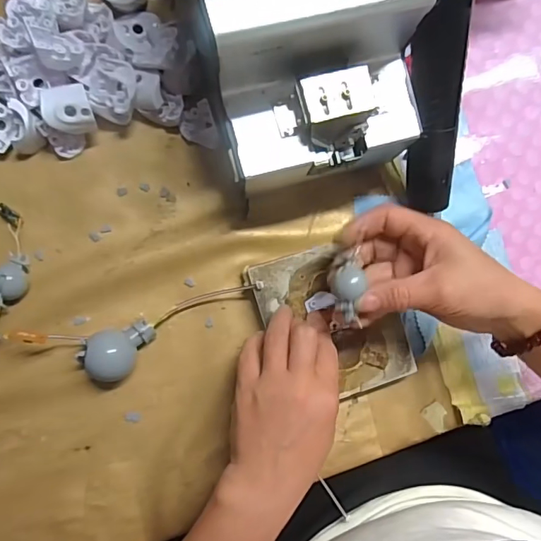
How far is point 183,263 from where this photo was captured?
1.286ft

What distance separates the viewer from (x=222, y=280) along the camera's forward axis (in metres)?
0.395

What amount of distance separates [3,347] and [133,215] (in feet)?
0.449

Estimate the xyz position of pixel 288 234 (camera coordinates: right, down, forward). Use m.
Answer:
(0.017, -0.028, 0.396)

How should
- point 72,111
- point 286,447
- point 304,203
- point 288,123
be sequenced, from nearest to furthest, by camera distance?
point 286,447 → point 288,123 → point 72,111 → point 304,203

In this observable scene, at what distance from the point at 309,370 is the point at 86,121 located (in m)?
0.234

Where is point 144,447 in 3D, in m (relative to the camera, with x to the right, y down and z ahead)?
(-0.095, 0.138, 0.384)

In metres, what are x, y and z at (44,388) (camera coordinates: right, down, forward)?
(-0.166, 0.090, 0.382)

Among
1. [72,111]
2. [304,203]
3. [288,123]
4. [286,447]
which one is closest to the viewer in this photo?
[286,447]

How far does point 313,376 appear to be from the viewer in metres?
0.311

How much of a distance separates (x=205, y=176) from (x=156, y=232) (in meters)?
0.058

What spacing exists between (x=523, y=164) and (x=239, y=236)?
25.7 centimetres

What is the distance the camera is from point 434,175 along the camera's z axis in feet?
1.180

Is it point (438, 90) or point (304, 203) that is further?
point (304, 203)

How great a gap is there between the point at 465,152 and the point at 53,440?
406 millimetres

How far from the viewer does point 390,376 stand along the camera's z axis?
14.77 inches

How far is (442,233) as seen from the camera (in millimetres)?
311

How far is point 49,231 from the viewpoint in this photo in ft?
1.287

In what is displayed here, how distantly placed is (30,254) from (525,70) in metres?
0.431

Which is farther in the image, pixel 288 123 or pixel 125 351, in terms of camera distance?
pixel 125 351

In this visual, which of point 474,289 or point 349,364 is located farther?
point 349,364

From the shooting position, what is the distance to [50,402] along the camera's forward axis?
0.383 meters

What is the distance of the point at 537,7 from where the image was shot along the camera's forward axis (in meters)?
0.437
